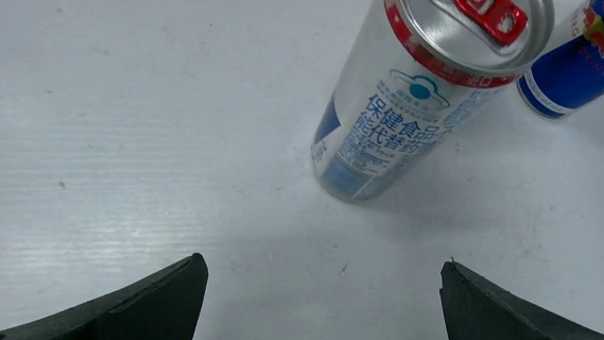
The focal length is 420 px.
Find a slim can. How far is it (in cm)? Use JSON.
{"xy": [451, 32], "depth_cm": 11.6}
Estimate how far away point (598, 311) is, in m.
0.263
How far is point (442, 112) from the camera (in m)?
0.139
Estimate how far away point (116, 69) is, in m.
0.223
